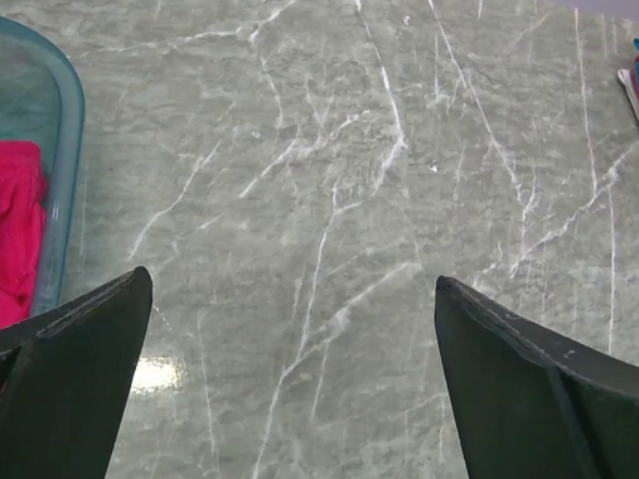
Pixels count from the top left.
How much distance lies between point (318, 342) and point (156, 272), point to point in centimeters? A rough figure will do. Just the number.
13

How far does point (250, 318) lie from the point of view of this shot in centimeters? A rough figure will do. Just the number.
38

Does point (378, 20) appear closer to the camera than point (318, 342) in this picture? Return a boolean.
false

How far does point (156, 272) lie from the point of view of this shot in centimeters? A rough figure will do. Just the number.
37

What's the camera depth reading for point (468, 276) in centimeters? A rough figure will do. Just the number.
45

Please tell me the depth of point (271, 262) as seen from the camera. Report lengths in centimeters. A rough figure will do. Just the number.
40

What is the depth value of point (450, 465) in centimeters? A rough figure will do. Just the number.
38

